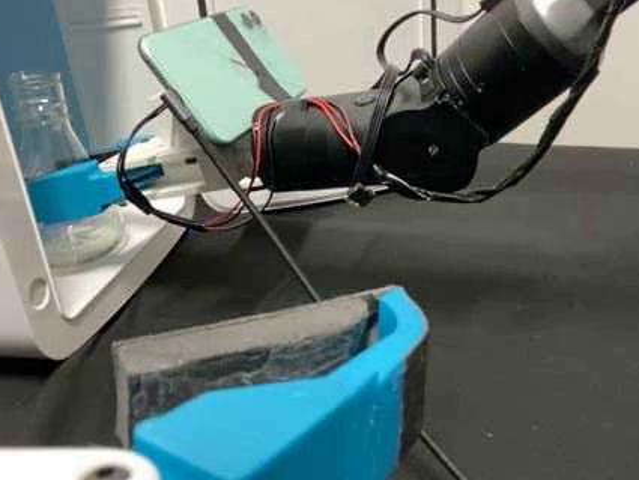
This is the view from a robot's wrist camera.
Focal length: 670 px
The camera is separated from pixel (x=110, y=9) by 55.4 cm.
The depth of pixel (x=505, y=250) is 52.5 cm.
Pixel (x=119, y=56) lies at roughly 57.0 cm from the camera.
